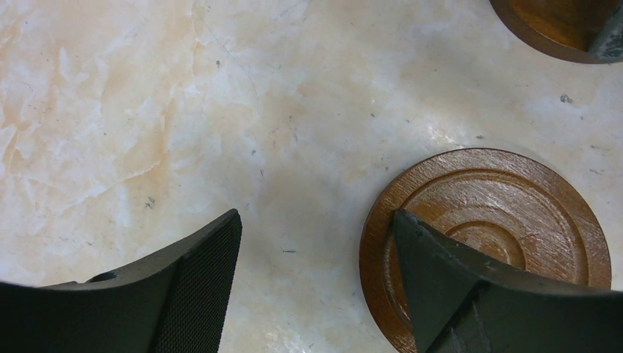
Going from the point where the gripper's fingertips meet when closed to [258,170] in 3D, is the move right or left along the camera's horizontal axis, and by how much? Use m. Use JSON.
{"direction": "left", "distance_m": 0.031}

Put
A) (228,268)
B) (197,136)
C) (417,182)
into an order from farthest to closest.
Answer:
(197,136)
(417,182)
(228,268)

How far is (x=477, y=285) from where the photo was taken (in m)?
0.07

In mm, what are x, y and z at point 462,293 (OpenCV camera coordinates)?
(37, 30, 80)

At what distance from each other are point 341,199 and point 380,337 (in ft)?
0.24

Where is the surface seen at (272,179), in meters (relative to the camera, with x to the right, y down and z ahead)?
(-0.023, 0.002, 0.170)

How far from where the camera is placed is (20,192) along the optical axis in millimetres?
190

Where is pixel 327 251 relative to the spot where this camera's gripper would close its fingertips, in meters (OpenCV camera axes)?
(0.005, 0.020, 0.016)

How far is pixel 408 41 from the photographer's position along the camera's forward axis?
164 millimetres

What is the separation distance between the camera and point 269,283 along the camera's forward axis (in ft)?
0.55

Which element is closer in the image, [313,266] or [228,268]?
[228,268]

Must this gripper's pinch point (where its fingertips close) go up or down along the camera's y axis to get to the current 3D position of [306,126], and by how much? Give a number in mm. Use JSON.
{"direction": "up", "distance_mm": 46}

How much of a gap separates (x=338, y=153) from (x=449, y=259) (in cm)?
9.0

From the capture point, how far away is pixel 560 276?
14.3 centimetres

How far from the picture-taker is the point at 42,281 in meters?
0.18

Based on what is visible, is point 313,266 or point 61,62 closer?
point 313,266

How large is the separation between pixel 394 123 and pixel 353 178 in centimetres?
3.5

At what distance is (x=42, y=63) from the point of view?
0.631 feet

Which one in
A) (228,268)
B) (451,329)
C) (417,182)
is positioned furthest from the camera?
(417,182)

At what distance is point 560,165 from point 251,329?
177mm

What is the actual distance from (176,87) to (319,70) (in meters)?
0.08

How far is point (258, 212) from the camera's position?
170mm

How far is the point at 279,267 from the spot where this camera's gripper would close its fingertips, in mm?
39

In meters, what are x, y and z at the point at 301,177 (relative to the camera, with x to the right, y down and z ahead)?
(-0.008, 0.001, 0.168)

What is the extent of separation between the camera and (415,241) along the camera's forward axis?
11.7 cm

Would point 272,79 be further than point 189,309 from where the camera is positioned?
Yes

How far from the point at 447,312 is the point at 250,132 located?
0.419 feet
